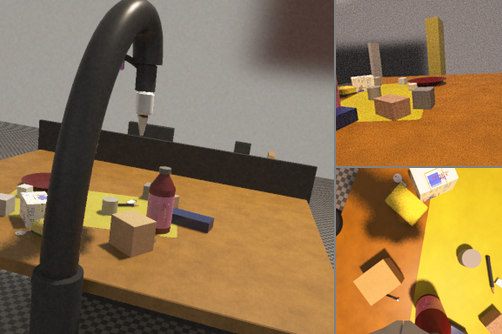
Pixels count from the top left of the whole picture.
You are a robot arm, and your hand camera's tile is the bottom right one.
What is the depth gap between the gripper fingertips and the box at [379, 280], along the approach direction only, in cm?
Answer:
Approximately 17.7 cm.
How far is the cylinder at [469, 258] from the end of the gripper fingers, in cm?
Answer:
Roughly 24.8 cm.
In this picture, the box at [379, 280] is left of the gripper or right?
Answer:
Going by the photo, left.
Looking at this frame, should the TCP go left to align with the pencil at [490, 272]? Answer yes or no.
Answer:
no
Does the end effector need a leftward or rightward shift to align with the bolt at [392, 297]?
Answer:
Confirmed: left.
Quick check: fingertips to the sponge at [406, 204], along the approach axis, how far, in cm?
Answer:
It's 21.3 cm.
